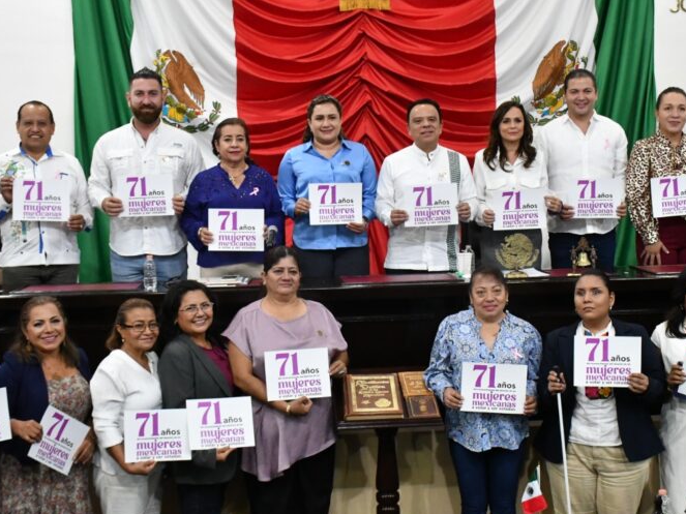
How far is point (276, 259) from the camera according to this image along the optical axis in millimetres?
4010

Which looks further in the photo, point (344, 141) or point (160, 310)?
point (344, 141)

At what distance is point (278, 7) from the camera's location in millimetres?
7077

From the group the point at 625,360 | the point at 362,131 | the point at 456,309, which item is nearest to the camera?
the point at 625,360

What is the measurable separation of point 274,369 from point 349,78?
3694mm

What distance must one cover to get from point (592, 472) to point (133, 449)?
179cm

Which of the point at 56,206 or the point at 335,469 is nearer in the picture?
the point at 335,469

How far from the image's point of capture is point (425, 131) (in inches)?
213

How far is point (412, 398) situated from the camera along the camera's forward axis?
415 centimetres

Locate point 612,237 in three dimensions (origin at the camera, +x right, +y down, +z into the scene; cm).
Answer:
(157, -11, 563)

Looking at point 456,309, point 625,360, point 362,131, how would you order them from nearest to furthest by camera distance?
1. point 625,360
2. point 456,309
3. point 362,131

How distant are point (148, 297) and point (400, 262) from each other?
147 centimetres

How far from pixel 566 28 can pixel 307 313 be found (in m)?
4.04

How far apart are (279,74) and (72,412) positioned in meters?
3.87

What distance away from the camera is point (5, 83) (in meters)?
7.05

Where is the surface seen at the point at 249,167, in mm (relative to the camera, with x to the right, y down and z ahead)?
(-505, -490, 5338)

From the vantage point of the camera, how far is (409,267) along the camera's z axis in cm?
539

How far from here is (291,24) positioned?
707cm

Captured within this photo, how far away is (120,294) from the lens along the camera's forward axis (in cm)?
467

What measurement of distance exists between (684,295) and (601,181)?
1.51 metres

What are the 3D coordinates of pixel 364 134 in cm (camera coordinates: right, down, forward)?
(16, -89, 710)

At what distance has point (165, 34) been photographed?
23.1 ft
